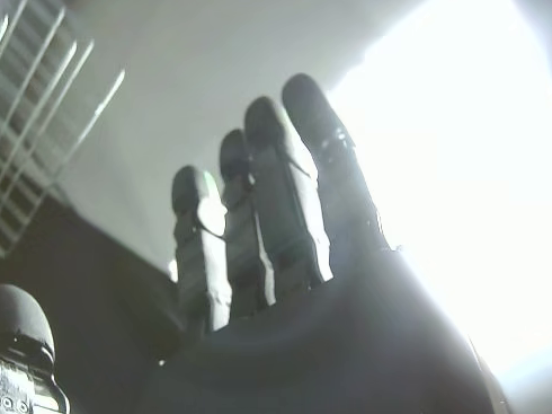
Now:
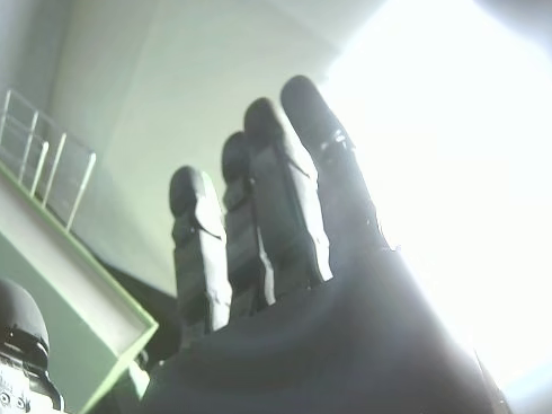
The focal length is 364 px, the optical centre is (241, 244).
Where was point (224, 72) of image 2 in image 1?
[256, 30]
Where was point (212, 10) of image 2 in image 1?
out of view
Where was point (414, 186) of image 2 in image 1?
[418, 186]
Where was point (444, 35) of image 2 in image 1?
[481, 41]
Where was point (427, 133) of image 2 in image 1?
[443, 135]
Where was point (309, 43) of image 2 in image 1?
[350, 18]
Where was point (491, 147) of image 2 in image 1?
[498, 160]
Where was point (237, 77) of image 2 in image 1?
[268, 37]
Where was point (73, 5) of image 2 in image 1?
out of view
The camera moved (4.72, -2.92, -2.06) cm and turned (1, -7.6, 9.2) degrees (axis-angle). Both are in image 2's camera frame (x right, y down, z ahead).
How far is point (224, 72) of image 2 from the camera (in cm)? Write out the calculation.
Same point in image 1: (256, 30)
Lens distortion: small
With the camera's turn undone = (256, 30) rotated by (-1, 7.6, -9.2) degrees = (270, 33)
Shift in x = 270 - 224 = 46 px
Pixels from centre = 270 - 241 = 29 px
Depth = (focal length × move right - pixels from centre × move ahead) / shift = (364 × 4.72 - 29 × (-2.06)) / 46 = (1718.08 - (-59.74)) / 46 = 1777.82 / 46 = 38.6 cm
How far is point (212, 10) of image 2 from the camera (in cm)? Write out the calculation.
Same point in image 1: out of view, so can't triangulate
Depth by eye ≈ 35.9 cm
